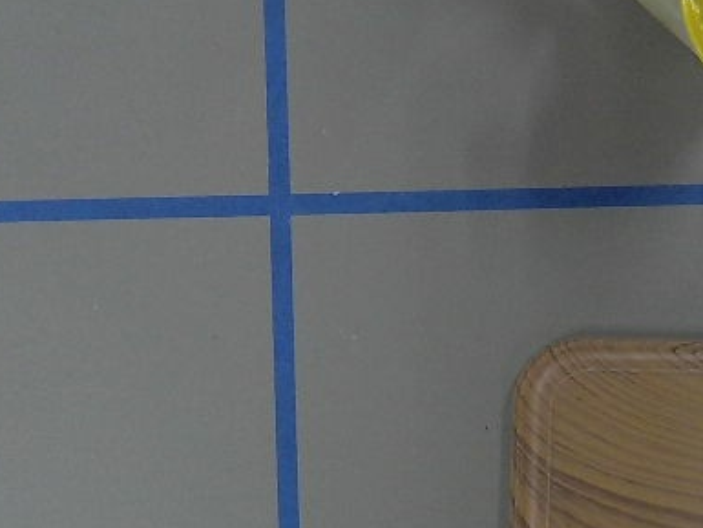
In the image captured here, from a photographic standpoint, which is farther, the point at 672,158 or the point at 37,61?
the point at 672,158

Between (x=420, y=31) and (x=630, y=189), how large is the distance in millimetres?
126

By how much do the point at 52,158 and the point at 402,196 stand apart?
165 mm

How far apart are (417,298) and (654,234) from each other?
0.120 meters

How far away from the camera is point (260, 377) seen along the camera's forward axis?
0.402 meters

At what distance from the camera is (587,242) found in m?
0.415

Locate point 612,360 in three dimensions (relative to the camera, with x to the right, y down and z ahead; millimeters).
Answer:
(123, 46, 402)

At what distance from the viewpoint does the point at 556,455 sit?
39.8 centimetres

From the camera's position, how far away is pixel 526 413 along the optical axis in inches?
15.77

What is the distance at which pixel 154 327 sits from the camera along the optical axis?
398 millimetres

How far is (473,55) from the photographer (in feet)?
1.350

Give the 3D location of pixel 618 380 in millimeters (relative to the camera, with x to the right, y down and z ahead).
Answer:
(126, 55, 402)

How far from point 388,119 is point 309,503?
0.188m

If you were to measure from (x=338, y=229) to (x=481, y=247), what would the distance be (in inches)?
2.72

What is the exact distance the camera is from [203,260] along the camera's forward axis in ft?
1.314

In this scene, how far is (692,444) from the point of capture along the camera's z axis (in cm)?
40.4

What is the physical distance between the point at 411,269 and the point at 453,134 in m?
0.067

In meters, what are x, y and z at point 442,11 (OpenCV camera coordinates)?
(0.043, -0.119, 0.411)

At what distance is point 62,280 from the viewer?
395 mm
